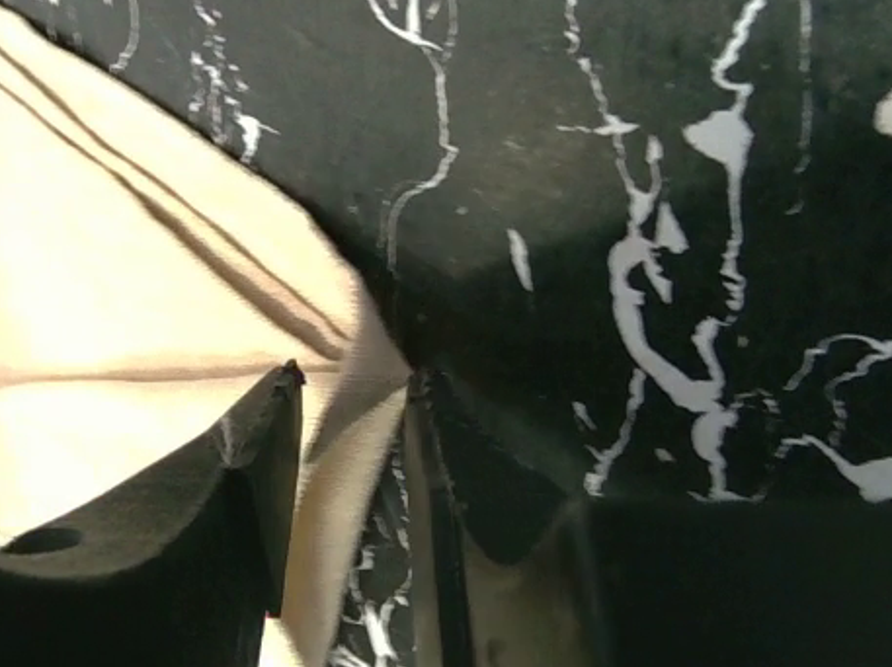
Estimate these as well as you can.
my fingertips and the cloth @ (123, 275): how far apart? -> From the end effector fingertips to the cloth it is 10.3 cm.
